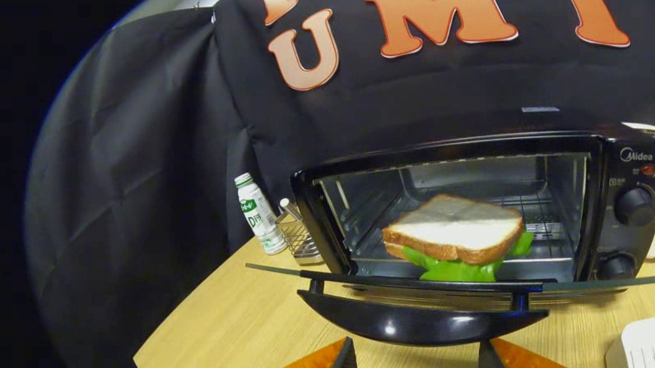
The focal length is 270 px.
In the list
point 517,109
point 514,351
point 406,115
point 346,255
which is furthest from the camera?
point 406,115

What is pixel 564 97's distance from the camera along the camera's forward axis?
15.78 inches

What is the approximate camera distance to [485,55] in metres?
0.48

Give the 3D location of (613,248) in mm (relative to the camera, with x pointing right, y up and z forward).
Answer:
(221, -48, 116)

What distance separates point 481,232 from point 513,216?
3.9 centimetres

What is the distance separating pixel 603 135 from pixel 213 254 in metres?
1.20

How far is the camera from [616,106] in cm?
31.6

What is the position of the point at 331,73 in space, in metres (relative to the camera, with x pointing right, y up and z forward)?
(-0.015, 0.379, 0.752)

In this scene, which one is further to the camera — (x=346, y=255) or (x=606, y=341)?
(x=346, y=255)

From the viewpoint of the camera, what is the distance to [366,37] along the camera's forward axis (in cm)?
64.2

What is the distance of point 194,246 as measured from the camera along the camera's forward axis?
983 mm

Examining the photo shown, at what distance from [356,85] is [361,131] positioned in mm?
157

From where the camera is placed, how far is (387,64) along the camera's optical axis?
64.2cm

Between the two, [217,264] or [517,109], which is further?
[217,264]

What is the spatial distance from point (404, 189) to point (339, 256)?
212 mm

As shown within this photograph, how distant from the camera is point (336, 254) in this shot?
291 mm

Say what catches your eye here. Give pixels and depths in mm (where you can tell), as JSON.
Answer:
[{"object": "wire basket", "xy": [299, 236]}, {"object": "white rectangular dish", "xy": [654, 361]}, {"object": "small bottle", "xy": [259, 214], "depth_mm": 523}, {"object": "black toaster oven", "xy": [625, 196], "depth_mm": 100}]

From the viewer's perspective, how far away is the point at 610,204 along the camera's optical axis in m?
0.11
